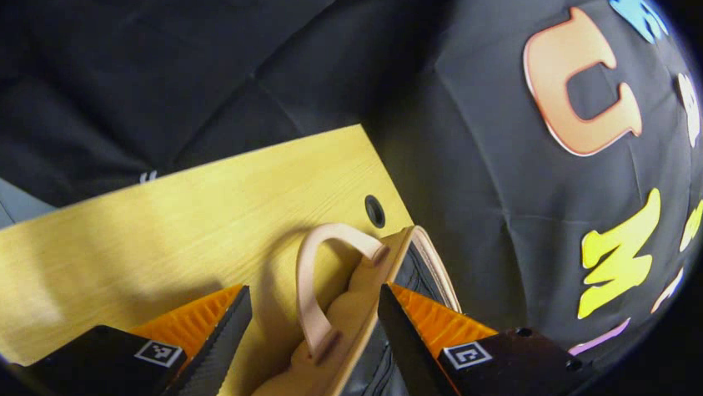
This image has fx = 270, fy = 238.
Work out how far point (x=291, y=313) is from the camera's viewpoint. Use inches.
about 6.6 in
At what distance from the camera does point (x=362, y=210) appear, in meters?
about 0.329 m
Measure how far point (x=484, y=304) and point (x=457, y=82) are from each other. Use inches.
about 21.0 in
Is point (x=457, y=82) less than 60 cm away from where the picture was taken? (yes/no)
yes
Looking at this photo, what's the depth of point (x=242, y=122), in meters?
about 0.510 m
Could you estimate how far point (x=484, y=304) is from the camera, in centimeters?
about 51.7 cm
